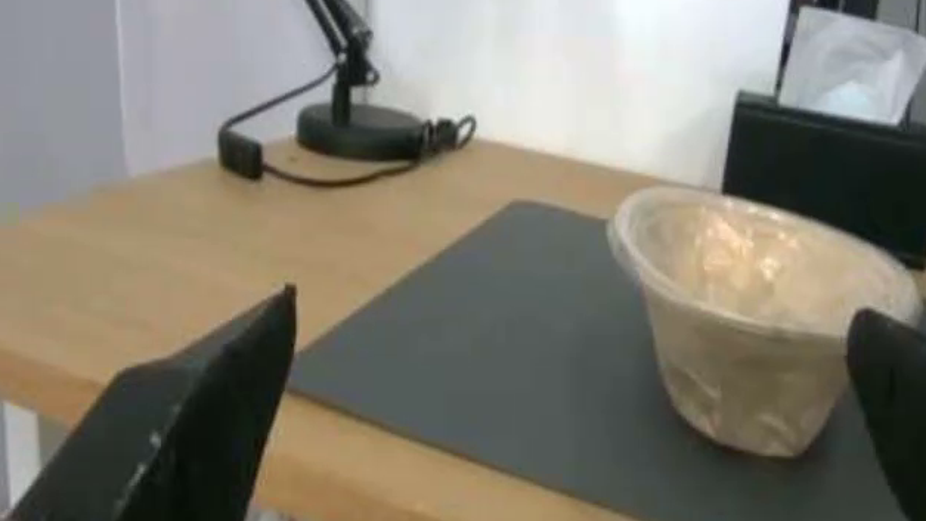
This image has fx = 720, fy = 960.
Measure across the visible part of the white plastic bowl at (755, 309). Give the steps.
True span ≈ 13.7 cm
Opposite edges: (627, 197), (844, 387)
Apparent span = √((844 − 627)² + (387 − 197)²) = 288 px
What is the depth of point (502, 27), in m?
0.92
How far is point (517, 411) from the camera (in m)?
0.36
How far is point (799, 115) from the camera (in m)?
0.68
